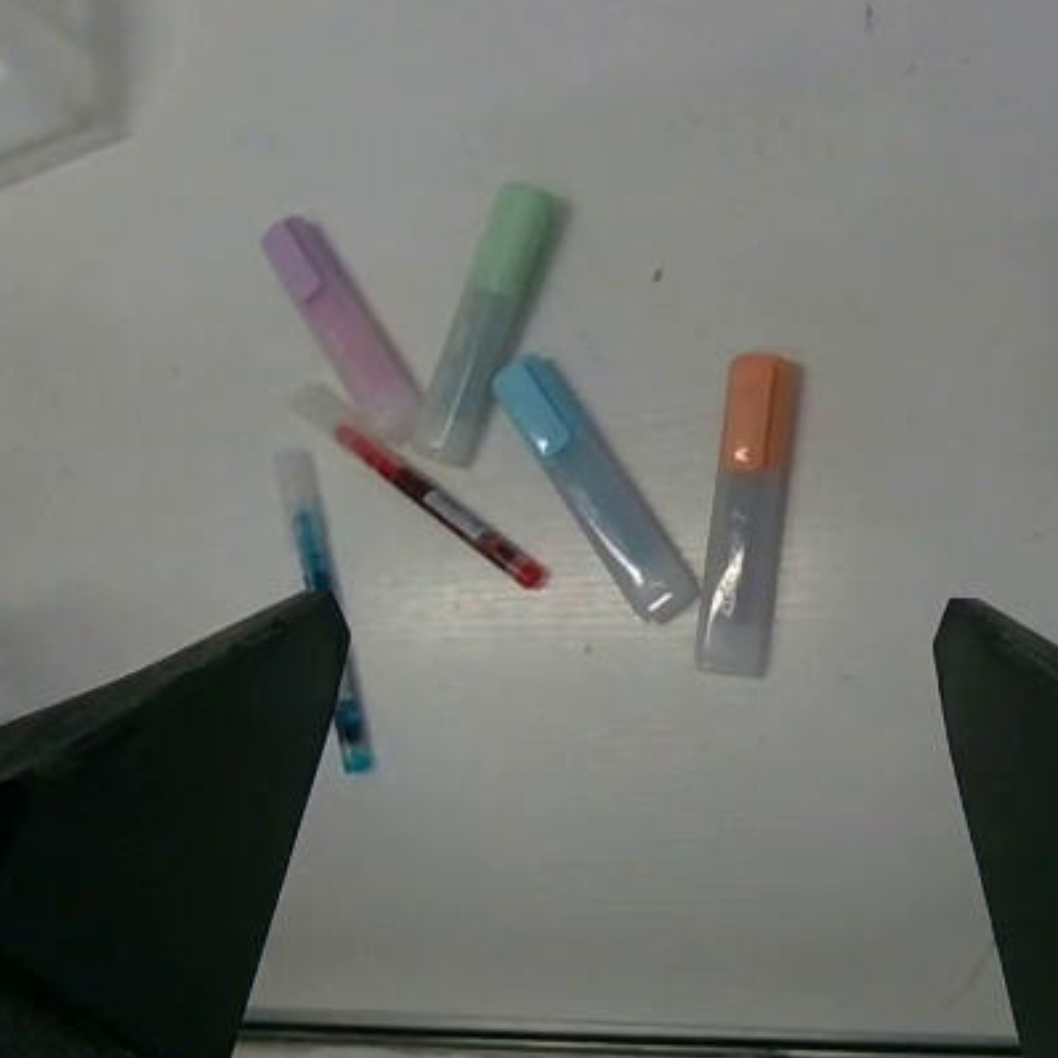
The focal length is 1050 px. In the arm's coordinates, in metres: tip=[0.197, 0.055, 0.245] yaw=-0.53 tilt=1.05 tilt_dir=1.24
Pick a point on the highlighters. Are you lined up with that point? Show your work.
Highlighters: pixel (604, 498)
Where the gripper would land if lowered vertically: (882, 634)
Error right in the image ≈ -0.102 m
Error up in the image ≈ 0.051 m
Image right, in the arm's axes = (cos(yaw), sin(yaw)) = (cos(-0.53), sin(-0.53)) = (0.863, -0.506)
Image up, in the arm's axes = (-sin(yaw), cos(yaw)) = (0.506, 0.863)
Move = error right × image right + error up × image up = -0.102 × (0.863, -0.506) + 0.051 × (0.506, 0.863) = (-0.062, 0.096) m
Target = tip + move = (0.197, 0.055) + (-0.062, 0.096) = (0.135, 0.151) m
Length of the move = √((-0.062)² + 0.096²) = 0.114 m
Lined up (within 0.02 m)? 0.114 ≥ 0.02, so no
